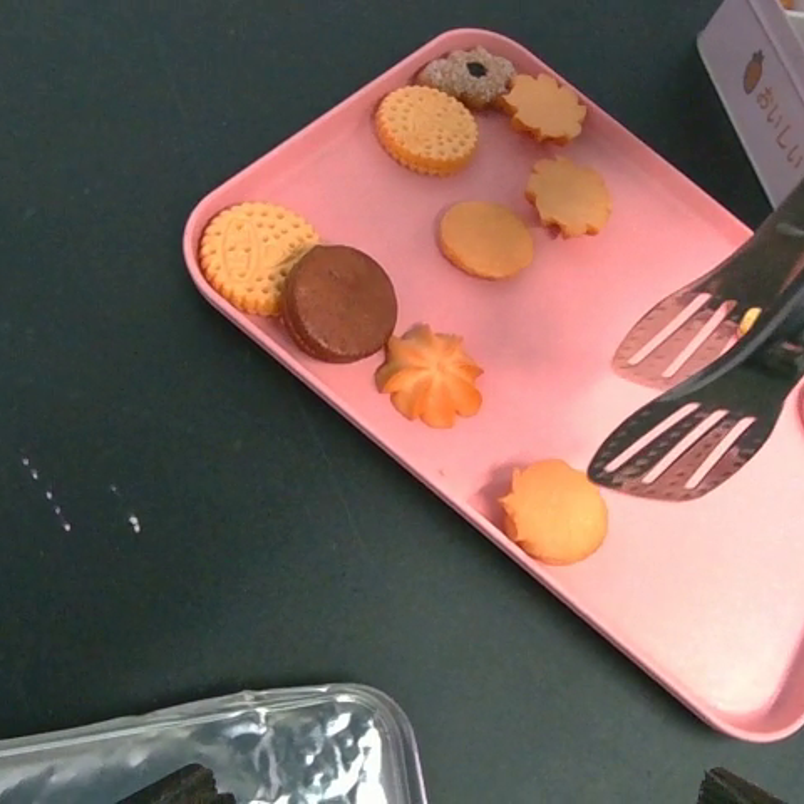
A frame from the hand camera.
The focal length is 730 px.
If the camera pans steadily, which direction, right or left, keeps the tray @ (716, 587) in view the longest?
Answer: right
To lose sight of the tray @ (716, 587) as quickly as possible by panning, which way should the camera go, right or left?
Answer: left
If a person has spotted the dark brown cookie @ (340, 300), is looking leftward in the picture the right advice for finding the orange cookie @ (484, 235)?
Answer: no
